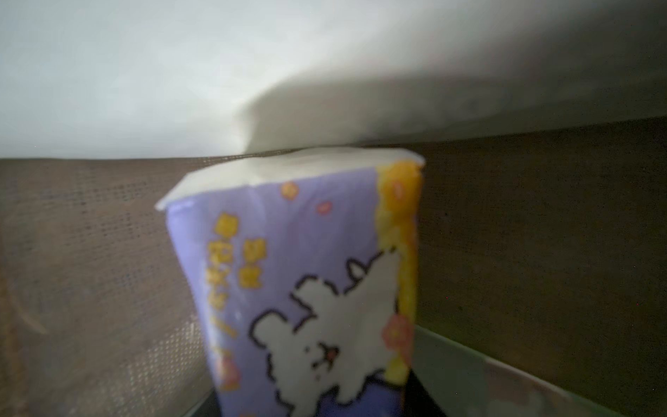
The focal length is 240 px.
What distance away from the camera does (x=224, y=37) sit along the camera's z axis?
3.9 cm

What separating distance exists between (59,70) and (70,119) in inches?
0.59

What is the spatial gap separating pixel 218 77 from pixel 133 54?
0.01 metres

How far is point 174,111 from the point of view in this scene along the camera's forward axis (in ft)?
0.17

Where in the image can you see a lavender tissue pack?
(305,270)

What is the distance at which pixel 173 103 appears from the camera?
0.05 m

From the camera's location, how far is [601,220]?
12.2 cm

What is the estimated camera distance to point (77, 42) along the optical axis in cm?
3.7

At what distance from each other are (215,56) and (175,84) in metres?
0.01

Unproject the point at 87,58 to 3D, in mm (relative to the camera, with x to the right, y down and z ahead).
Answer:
(-44, -25, 40)

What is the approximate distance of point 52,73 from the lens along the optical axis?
4.1cm

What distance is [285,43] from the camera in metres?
0.04

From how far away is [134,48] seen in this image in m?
0.04

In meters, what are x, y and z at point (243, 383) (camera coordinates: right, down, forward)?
(-0.021, 0.038, 0.055)
